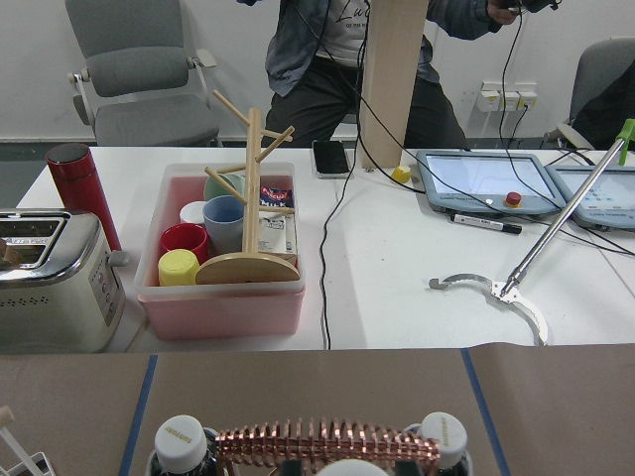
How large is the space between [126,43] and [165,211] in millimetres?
1503

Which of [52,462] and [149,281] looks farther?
[149,281]

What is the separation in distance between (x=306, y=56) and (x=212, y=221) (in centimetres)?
80.0

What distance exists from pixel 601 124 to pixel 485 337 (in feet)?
3.914

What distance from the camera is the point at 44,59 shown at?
2140 mm

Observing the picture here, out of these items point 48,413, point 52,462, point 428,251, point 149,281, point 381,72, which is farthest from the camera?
point 381,72

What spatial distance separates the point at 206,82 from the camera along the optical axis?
2.270 meters

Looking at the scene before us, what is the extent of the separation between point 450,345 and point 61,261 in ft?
1.892

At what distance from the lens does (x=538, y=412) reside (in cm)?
54.3

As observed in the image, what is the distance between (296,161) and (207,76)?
4.465 feet

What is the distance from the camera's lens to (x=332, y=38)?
1.320 metres

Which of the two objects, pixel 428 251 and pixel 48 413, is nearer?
pixel 48 413

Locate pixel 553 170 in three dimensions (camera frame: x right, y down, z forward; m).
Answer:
(0.562, -0.169, 1.102)

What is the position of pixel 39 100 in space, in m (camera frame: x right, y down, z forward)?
(-1.373, -0.691, 2.266)

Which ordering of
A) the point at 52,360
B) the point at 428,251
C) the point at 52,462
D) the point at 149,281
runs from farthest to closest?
the point at 428,251 → the point at 149,281 → the point at 52,360 → the point at 52,462

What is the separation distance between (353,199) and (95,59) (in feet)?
5.008

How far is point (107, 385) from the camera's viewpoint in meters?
0.546

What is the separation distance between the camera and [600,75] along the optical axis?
62.58 inches

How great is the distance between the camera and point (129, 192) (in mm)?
1011

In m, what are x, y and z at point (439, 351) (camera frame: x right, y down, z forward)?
(0.157, 0.144, 0.601)

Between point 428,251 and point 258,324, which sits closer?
point 258,324

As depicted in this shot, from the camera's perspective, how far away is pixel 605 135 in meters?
1.565

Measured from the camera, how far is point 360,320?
30.26 inches
